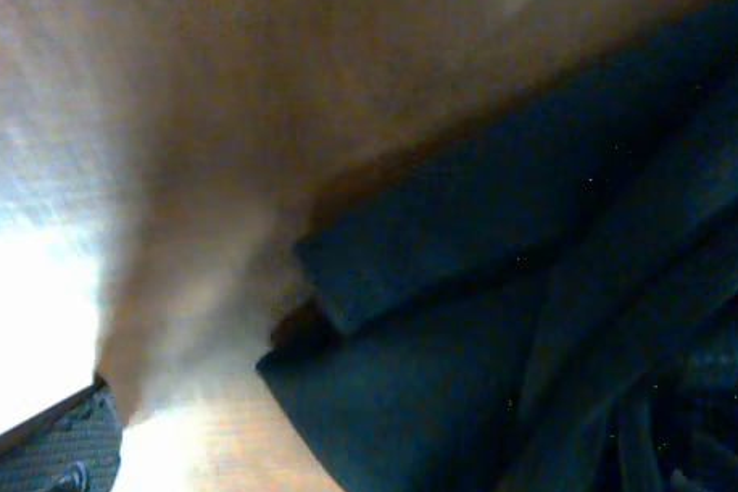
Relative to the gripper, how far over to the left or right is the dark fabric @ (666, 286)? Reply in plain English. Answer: The arm's lateral step to align the jaws with the dark fabric @ (666, 286) is 46 millimetres to the right.
